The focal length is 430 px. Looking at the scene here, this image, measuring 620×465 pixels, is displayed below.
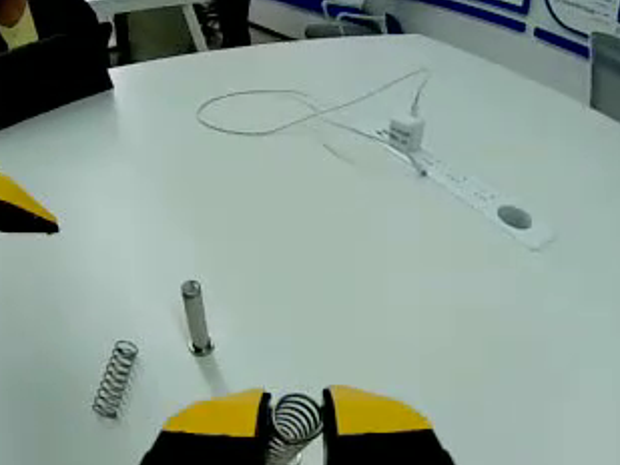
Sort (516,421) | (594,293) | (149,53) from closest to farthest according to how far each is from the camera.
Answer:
(516,421) → (594,293) → (149,53)

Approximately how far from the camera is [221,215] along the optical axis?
38.0cm

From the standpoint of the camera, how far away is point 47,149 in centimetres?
45.7

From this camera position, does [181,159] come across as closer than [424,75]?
Yes

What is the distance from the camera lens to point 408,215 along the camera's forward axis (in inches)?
15.76

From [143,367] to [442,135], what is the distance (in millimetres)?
474

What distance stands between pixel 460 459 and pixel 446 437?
1.7 cm

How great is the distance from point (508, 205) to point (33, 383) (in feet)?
1.52

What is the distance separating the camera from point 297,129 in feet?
1.74

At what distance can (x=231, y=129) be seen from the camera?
20.61 inches

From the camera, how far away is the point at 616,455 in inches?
7.81

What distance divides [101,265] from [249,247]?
125 mm

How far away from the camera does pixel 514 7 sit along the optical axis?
1.83m

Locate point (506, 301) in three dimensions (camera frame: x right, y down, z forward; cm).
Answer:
(15.9, 5.9, 31.5)

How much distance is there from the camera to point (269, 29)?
4.03m

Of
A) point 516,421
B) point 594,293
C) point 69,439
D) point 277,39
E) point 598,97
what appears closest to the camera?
point 69,439

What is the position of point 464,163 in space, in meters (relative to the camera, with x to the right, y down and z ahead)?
(0.192, -0.083, 0.493)

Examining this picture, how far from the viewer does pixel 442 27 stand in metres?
2.30

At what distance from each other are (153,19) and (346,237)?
9.383ft

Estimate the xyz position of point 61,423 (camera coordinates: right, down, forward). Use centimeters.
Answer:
(-14.7, 12.0, 20.4)

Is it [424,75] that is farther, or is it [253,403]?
[424,75]

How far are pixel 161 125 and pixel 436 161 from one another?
0.36 metres

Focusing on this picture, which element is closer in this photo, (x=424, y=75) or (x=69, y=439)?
(x=69, y=439)
